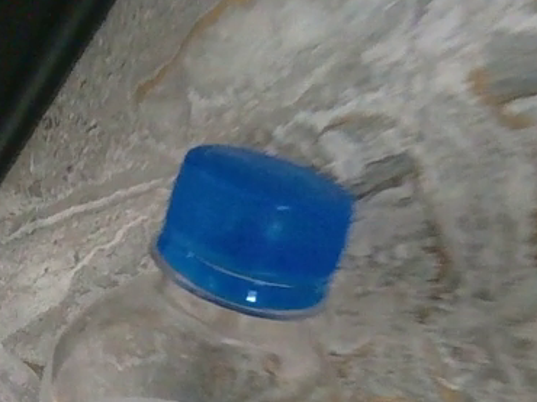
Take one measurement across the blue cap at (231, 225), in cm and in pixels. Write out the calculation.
True span ~ 2.8 cm
Edges: (169, 206), (338, 258)
Apparent span = sqrt((338 - 169)**2 + (258 - 206)**2) = 177 px
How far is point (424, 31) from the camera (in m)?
0.105
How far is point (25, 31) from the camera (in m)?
0.127
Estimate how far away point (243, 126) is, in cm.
12.8
